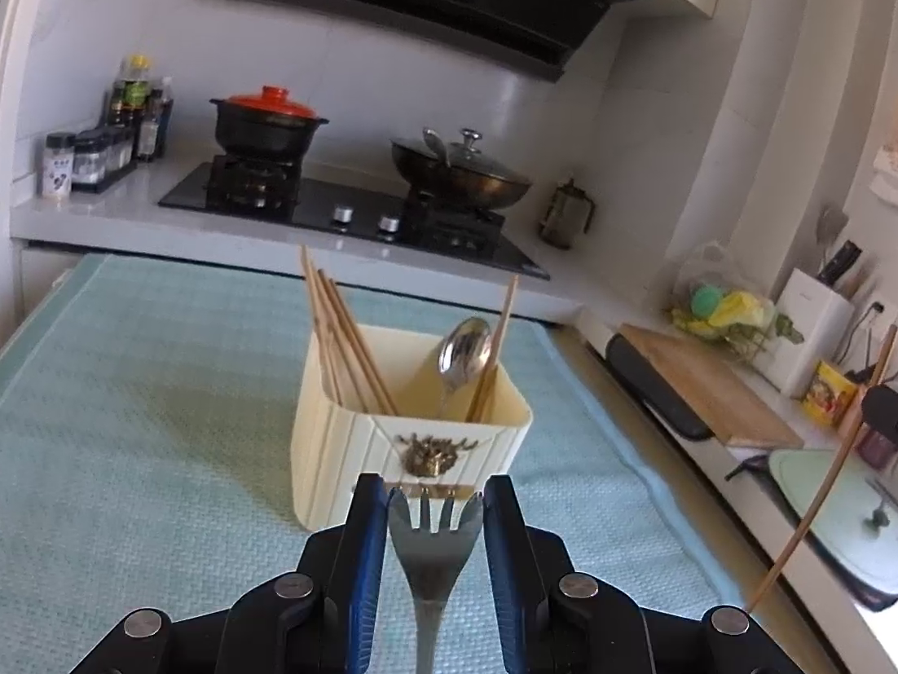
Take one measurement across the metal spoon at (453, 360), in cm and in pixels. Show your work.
Physical size ~ 4.3 cm
Endpoints: (438, 346), (474, 379)
Size in the image = sqrt((474 - 438)**2 + (379 - 346)**2) = 49 px
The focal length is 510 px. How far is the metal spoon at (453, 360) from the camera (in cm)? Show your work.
Depth = focal length * physical size / size in the image = 510 * 4.3 / 49 = 44.8 cm
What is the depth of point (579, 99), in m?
1.264
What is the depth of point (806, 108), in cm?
79.4
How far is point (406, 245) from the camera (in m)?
0.891
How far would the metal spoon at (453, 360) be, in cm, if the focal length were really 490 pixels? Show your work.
Depth = focal length * physical size / size in the image = 490 * 4.3 / 49 = 43.0 cm
